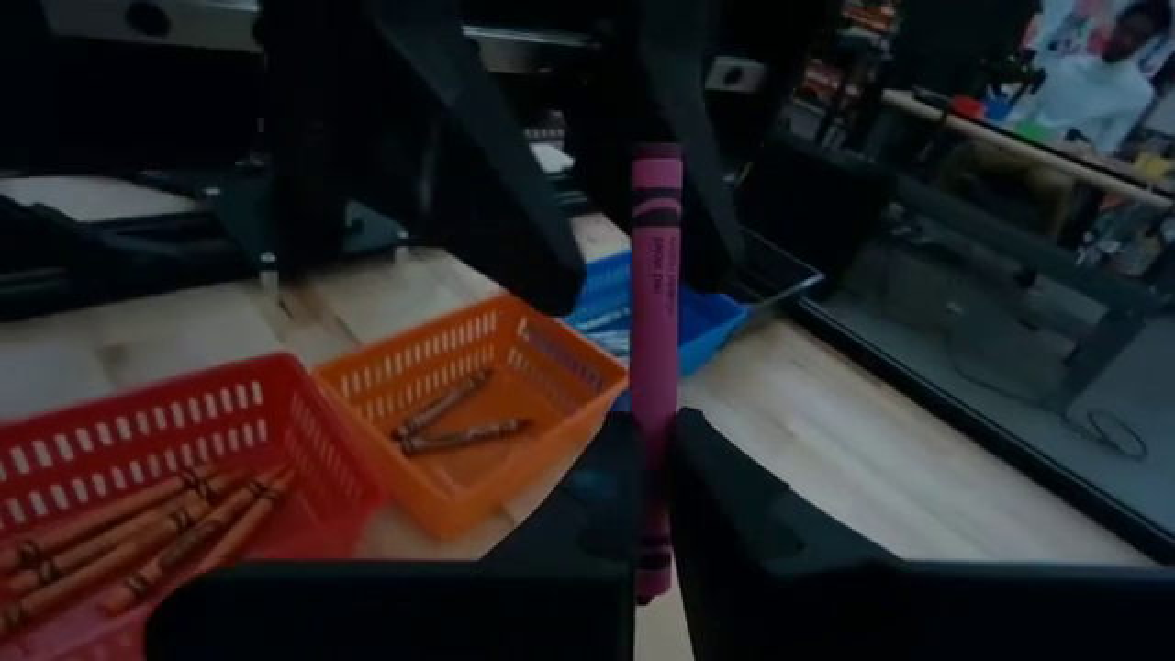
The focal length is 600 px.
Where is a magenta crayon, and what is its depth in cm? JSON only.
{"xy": [658, 168], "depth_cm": 9.6}
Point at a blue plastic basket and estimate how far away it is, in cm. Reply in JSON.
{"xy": [711, 313], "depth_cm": 49.0}
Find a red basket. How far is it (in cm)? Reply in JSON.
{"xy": [239, 415], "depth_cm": 30.4}
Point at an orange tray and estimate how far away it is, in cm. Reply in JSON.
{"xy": [557, 384], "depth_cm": 40.0}
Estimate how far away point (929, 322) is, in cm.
271.5
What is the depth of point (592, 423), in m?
0.36
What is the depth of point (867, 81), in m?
2.74
